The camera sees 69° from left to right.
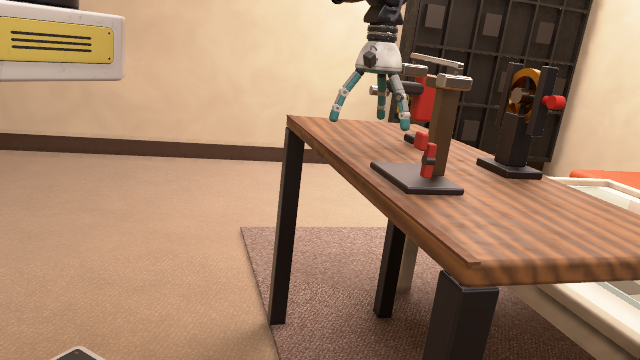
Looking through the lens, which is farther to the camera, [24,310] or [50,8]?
[24,310]

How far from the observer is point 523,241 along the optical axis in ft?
2.224

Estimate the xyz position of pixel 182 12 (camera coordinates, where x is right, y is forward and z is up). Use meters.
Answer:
(-1.066, 3.637, 1.299)

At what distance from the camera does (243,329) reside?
68.37 inches

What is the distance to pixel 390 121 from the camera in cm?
427.4

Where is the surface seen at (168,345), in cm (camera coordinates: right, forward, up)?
(-51.7, 160.0, -56.5)

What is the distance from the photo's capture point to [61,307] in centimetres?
173.7

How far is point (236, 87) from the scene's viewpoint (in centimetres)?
391.6

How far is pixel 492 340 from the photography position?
1825 mm

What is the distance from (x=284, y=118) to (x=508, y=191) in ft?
10.781

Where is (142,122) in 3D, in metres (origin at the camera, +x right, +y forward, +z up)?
(-1.437, 3.796, 0.465)

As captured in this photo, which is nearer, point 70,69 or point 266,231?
point 70,69

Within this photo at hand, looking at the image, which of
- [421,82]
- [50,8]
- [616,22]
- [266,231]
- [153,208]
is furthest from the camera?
[616,22]

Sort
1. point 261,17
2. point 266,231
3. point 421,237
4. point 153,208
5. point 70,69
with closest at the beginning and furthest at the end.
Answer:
point 70,69, point 421,237, point 266,231, point 153,208, point 261,17

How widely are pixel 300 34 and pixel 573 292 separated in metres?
3.289

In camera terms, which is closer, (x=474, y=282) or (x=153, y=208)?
(x=474, y=282)

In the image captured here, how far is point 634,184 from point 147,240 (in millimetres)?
2573

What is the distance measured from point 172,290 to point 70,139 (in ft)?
7.639

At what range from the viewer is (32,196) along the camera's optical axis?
107.97 inches

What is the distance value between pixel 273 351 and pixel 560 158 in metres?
4.189

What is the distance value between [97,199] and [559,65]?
4146 millimetres

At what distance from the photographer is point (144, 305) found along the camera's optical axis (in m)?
1.811

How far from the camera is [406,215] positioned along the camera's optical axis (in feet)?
2.452
